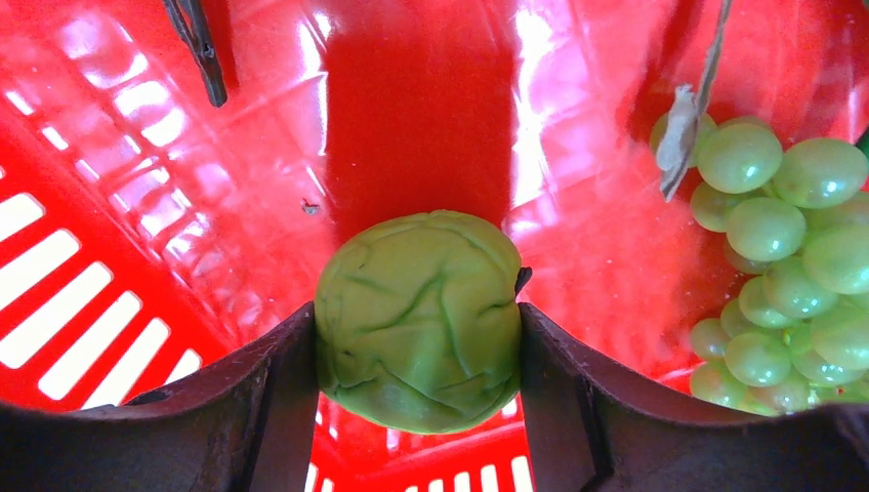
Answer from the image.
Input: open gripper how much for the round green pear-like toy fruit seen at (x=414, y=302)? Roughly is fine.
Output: 0.06 m
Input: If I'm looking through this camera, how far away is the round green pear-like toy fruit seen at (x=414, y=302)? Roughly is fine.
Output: 0.12 m
